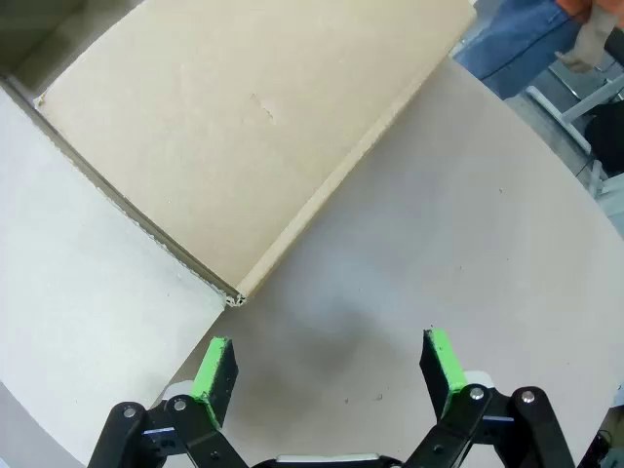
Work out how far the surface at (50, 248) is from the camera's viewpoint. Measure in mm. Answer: ~143 mm
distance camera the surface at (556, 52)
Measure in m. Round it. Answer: ~0.57 m
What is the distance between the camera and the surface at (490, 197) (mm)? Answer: ~285 mm
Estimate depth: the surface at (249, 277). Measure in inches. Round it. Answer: ~6 in
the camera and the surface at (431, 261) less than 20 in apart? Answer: Yes
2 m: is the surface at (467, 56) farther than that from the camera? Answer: No
